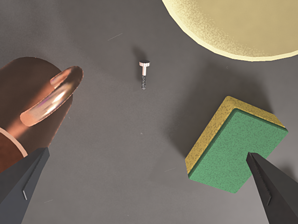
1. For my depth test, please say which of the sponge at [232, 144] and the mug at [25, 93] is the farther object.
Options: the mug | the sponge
the sponge
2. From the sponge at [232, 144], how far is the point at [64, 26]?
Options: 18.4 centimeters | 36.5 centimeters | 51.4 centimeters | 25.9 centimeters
18.4 centimeters
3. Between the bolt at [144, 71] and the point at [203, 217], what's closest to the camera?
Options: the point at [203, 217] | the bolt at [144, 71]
the bolt at [144, 71]
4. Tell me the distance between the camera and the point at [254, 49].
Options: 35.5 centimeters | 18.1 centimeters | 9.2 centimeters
18.1 centimeters
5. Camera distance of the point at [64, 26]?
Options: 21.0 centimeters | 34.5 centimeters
21.0 centimeters
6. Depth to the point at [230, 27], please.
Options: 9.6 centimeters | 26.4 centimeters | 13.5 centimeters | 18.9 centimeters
18.9 centimeters
